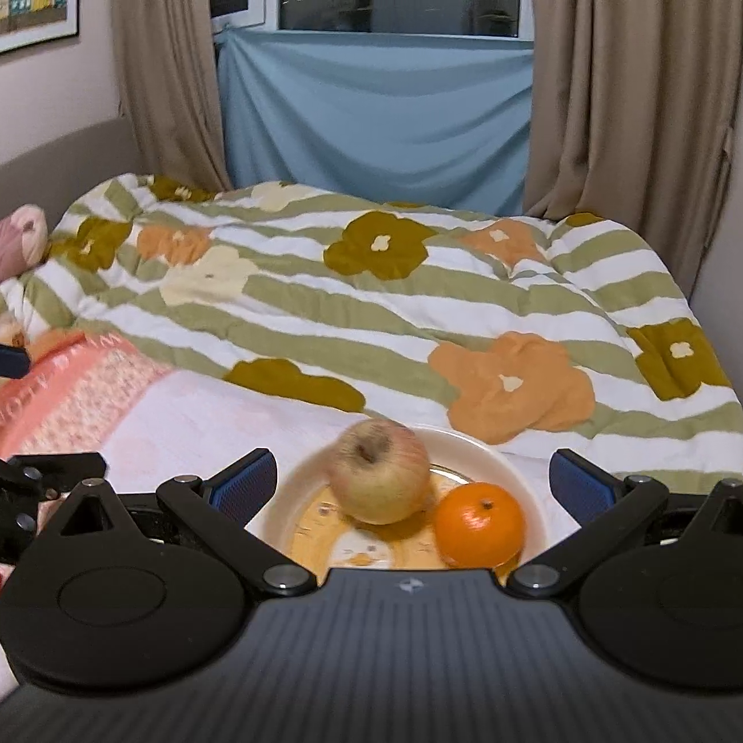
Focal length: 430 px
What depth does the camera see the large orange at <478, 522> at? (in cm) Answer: 24.9
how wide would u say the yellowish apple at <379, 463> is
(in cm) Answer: 6.7
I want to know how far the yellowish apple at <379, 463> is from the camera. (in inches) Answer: 10.5
